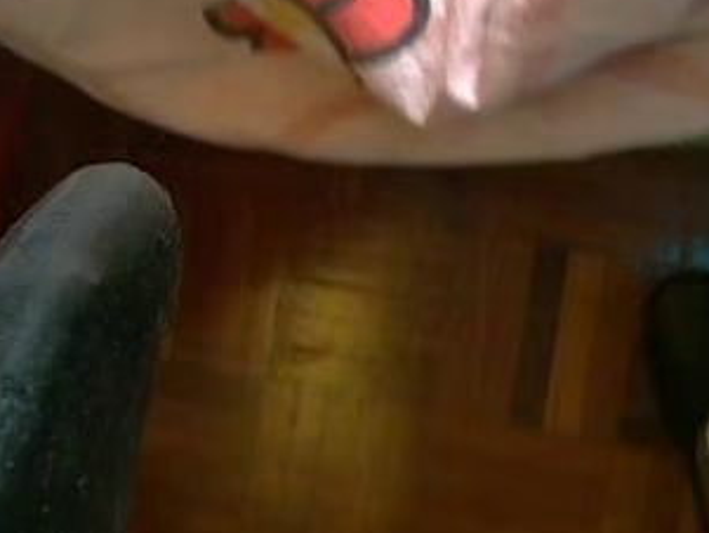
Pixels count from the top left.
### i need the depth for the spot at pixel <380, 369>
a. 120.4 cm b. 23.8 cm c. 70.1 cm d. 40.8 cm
c. 70.1 cm

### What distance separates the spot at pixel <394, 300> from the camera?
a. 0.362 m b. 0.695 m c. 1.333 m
b. 0.695 m

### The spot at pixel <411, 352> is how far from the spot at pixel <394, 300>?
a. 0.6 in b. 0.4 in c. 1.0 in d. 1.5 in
d. 1.5 in

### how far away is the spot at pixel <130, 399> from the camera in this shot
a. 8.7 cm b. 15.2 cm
a. 8.7 cm

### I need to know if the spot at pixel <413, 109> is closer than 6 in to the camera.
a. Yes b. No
b. No

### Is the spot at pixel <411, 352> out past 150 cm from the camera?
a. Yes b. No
b. No

